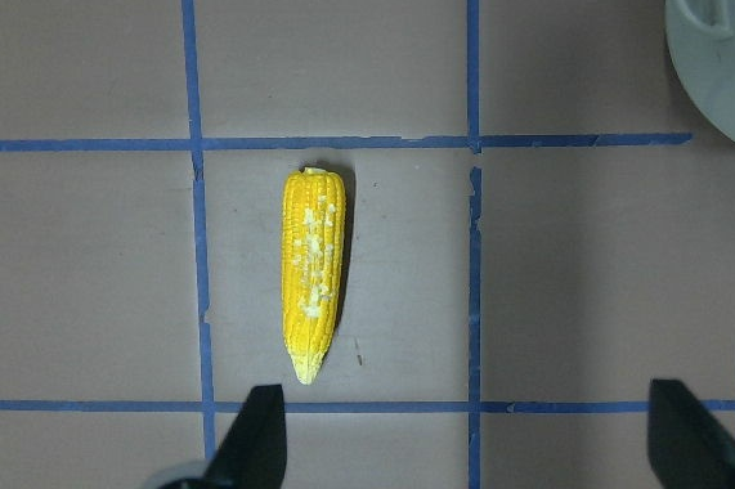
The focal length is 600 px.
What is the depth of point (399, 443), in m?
0.543
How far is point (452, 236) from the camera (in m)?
0.521
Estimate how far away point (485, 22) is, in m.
0.499
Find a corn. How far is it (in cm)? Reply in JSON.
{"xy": [313, 193], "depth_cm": 47.8}
